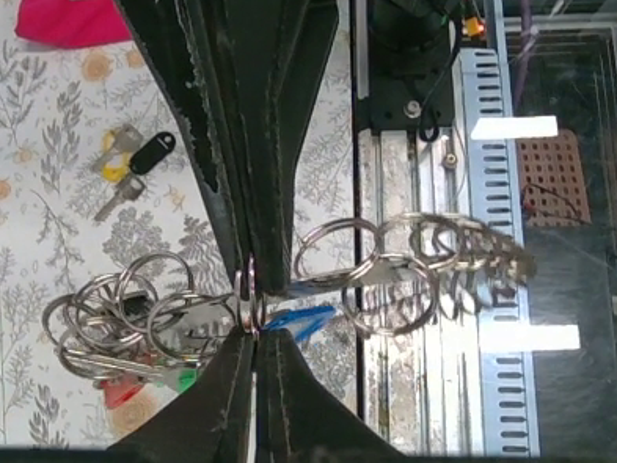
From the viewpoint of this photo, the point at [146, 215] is 0.523 metres away.
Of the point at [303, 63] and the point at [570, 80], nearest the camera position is the point at [303, 63].
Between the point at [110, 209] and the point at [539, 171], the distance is 0.364 metres.
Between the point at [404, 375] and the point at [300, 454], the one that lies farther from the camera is the point at [404, 375].
